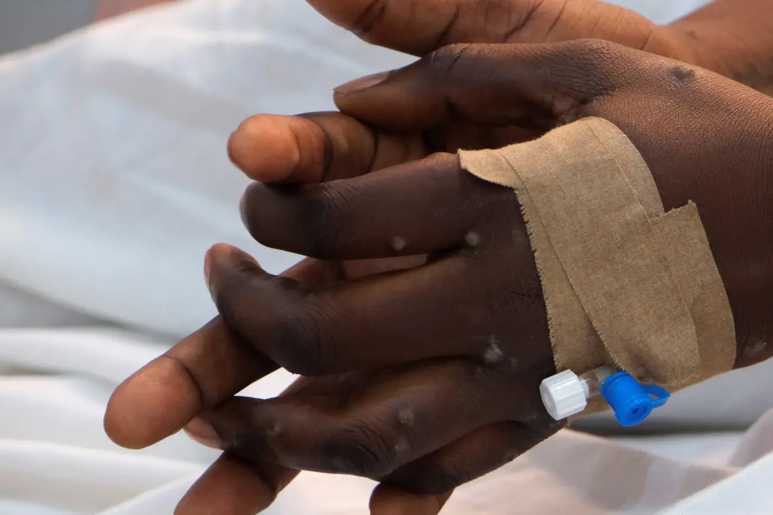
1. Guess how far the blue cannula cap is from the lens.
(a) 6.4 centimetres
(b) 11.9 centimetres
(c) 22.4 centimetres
c
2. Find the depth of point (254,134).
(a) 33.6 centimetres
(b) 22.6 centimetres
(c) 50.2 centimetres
b
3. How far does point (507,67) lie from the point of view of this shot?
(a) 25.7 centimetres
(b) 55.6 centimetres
a
